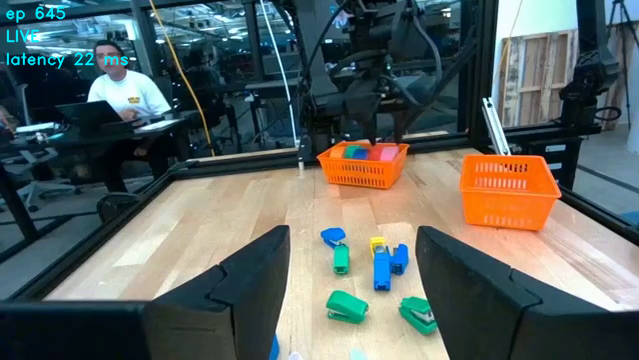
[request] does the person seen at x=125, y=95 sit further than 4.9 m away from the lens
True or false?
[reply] False
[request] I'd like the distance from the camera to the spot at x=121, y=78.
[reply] ~2.08 m
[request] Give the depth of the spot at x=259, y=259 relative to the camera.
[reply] ~0.08 m
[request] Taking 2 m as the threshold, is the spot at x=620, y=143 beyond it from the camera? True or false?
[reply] True
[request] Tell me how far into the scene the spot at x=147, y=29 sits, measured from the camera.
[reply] ~2.77 m
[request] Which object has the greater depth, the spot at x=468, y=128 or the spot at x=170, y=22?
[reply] The spot at x=170, y=22
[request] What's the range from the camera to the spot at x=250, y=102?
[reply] ~2.85 m
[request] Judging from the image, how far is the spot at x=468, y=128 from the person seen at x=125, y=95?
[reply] ~2.15 m
